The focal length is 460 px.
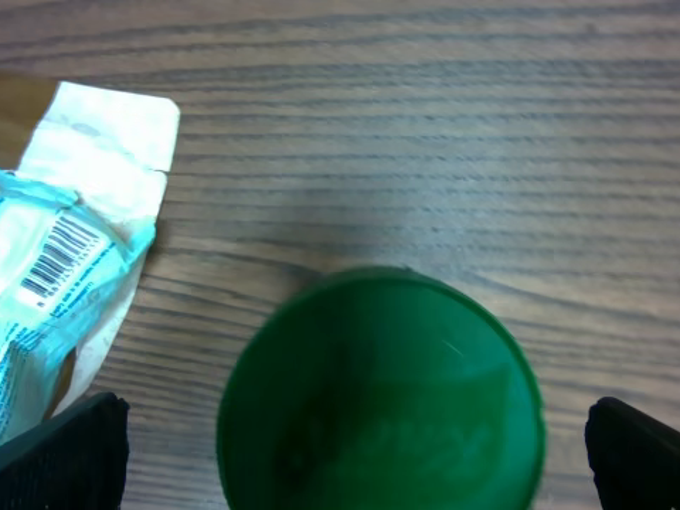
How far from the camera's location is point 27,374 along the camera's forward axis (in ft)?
0.459

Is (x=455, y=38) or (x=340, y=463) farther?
(x=455, y=38)

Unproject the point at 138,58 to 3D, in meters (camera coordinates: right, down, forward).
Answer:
(-0.076, -0.074, 0.177)

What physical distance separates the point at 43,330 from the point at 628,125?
214mm

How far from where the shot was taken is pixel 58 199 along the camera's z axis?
6.11 inches

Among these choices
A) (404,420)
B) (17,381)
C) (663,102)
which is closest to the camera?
(404,420)

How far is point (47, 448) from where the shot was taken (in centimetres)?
7.4

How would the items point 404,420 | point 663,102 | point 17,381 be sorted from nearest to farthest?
1. point 404,420
2. point 17,381
3. point 663,102

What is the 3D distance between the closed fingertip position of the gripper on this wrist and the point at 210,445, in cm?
10.2

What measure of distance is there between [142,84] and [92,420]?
0.134 metres

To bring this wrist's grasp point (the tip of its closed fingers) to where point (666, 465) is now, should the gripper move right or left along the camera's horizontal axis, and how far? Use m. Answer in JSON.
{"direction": "right", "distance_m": 0.046}

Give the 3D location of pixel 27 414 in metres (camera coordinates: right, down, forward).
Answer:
(-0.094, 0.048, 0.144)

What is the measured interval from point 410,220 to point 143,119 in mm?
106

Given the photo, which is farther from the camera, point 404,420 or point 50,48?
point 50,48

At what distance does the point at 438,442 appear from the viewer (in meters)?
0.086

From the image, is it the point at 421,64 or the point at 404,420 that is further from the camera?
the point at 421,64

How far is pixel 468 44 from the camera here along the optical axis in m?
0.174

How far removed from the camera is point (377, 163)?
17.4 centimetres

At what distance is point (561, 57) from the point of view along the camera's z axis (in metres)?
0.173

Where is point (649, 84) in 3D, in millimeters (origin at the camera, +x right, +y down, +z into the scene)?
(122, -67, 172)

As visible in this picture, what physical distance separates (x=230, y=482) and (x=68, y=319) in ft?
0.277

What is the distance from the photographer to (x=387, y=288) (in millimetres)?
88

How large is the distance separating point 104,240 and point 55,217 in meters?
0.015

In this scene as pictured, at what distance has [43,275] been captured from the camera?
13.8 centimetres

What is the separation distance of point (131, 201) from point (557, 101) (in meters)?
0.165

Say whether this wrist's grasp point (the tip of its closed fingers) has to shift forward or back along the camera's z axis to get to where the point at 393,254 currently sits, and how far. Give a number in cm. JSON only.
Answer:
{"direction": "forward", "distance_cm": 7.8}

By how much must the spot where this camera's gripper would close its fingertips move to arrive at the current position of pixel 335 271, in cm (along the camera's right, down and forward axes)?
(-0.7, -2.8, 7.9)
